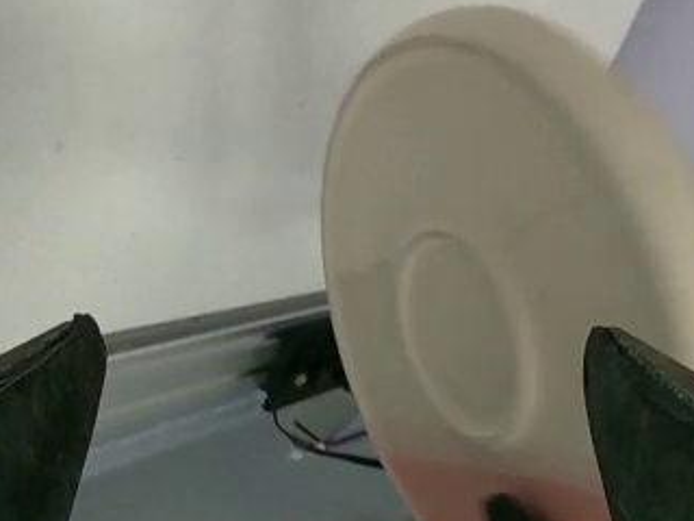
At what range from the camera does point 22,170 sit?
1.182ft

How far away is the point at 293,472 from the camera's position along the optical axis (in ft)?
2.390

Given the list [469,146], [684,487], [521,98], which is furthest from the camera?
[469,146]

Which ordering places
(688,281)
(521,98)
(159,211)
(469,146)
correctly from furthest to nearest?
(159,211)
(469,146)
(521,98)
(688,281)

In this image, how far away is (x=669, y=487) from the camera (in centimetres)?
10.6

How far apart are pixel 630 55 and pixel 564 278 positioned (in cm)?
63.6

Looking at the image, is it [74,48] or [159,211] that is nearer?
[74,48]

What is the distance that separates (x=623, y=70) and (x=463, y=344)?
60.6 centimetres

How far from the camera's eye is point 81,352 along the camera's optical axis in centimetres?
14.1

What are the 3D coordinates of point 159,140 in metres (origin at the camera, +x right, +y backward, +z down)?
(-0.089, -0.407, -0.058)

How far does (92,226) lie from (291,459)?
362 mm

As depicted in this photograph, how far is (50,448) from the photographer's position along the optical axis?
0.127 m

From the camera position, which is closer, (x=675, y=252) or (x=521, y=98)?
(x=675, y=252)

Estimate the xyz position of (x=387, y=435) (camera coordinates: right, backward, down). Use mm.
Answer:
(16, -327, 67)

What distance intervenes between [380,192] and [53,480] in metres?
0.188

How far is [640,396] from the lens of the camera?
0.381 feet

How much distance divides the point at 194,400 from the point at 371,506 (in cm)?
43.3

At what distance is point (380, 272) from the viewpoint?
0.312 meters

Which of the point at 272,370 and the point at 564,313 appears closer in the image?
the point at 564,313

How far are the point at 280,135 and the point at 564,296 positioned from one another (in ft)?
0.895

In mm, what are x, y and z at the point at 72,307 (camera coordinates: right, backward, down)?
(-136, -426, 23)

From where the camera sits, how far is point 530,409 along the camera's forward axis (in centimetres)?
24.9

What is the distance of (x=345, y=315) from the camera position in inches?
13.43
